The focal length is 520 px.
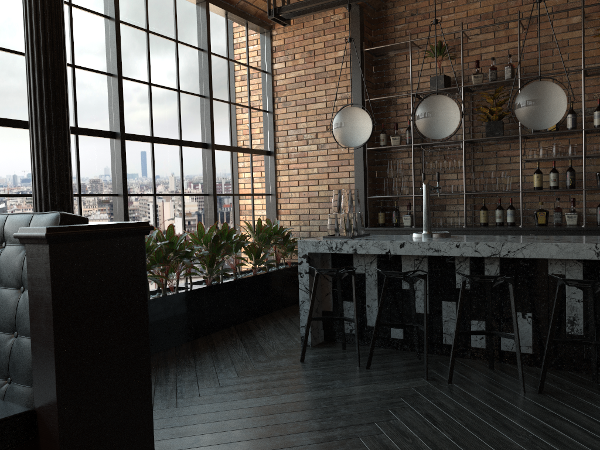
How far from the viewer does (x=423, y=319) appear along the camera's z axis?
4050 mm

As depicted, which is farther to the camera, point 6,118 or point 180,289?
point 180,289

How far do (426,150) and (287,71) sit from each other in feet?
6.82

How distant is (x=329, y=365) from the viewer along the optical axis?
385 centimetres

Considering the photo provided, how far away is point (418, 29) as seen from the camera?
610 centimetres

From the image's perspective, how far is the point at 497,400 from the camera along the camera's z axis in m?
3.09

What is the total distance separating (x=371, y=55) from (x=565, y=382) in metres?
4.40

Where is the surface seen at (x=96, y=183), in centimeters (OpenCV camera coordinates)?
(-176, -36, 452)

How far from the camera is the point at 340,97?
20.4 feet

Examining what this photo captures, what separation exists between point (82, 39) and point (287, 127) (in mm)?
2811

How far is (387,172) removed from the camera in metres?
6.12

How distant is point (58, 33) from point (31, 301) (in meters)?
1.61

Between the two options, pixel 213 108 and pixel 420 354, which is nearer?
pixel 420 354

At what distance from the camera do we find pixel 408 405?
121 inches

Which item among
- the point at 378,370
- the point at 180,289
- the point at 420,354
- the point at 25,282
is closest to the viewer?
the point at 25,282

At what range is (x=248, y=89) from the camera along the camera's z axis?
21.0 feet

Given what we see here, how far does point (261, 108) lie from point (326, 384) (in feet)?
13.5

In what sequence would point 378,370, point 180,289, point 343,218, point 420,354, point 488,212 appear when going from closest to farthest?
point 378,370
point 420,354
point 343,218
point 180,289
point 488,212

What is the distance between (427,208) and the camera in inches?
162

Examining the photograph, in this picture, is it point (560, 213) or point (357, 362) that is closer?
point (357, 362)

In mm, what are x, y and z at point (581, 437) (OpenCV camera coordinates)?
(1399, 1058, 2582)

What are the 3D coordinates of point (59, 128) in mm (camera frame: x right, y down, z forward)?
(-1277, -512, 2758)

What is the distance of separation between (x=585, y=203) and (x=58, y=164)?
460 centimetres
